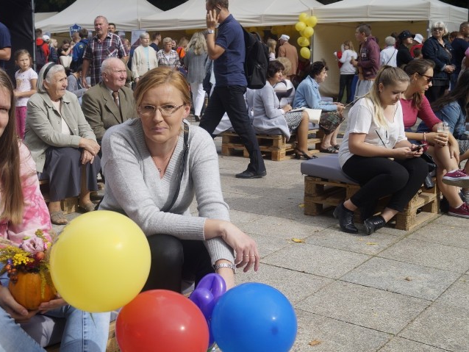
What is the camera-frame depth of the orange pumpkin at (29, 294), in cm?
239.6
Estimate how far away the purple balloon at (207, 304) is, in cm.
263.3
